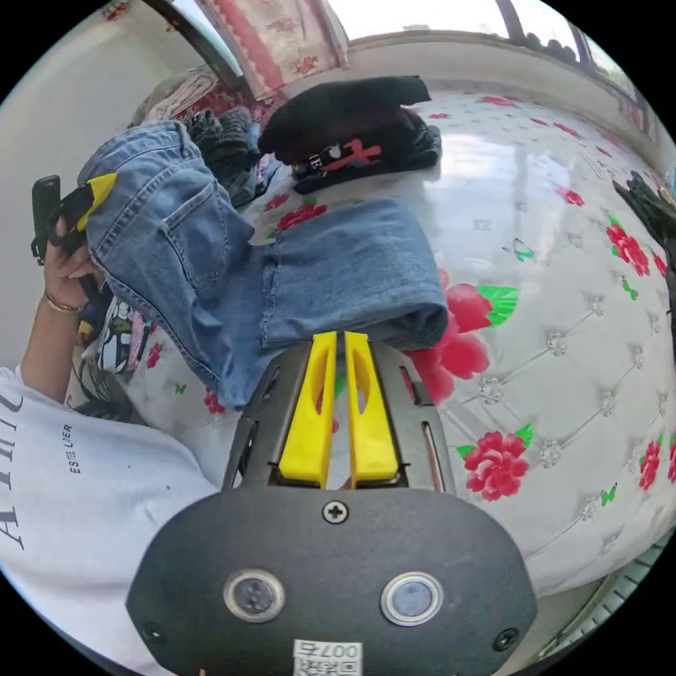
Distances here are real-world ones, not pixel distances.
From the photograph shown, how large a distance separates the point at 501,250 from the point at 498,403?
1.029 ft

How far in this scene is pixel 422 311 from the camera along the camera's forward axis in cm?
32.3

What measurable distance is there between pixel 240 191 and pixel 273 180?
183 mm

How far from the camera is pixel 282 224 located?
67.5 cm

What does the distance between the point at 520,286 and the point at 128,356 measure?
1236 mm

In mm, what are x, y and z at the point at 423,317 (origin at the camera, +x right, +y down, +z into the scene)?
(131, -31, 330)

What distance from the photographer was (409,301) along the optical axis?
0.310 m

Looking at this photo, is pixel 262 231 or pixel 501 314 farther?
pixel 262 231

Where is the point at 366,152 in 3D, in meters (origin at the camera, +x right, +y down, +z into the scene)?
(0.101, -0.578, 0.560)

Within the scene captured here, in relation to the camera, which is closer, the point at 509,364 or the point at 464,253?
the point at 509,364

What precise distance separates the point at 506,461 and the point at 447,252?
40.4 cm

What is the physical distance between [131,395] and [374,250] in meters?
0.996

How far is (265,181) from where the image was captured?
33.63 inches

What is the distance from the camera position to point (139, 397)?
606mm

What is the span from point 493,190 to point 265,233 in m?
0.718

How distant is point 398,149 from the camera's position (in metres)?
0.540

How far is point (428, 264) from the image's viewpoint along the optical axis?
34.1 cm

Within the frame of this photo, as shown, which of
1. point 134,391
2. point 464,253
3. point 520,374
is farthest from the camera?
point 134,391

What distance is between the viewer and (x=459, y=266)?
407 mm

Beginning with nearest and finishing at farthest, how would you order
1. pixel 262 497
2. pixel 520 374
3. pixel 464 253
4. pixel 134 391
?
pixel 262 497
pixel 520 374
pixel 464 253
pixel 134 391

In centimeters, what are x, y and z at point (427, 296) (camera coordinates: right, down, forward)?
(12.9, -6.0, 30.6)

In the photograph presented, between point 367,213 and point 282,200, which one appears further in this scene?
point 282,200

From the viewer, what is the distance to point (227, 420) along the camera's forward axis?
44.1 cm
